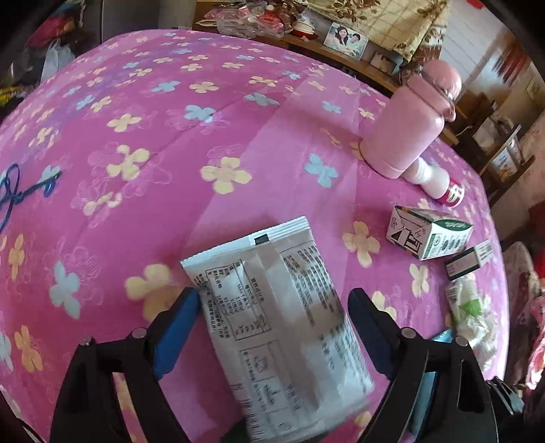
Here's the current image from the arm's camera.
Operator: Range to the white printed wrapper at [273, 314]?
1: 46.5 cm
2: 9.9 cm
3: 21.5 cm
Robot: 2
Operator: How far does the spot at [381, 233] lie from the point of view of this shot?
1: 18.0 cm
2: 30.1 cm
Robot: 1
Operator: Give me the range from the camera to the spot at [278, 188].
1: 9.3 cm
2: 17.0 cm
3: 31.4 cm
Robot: 2
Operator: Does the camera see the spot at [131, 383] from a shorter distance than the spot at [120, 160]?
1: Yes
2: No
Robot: 1
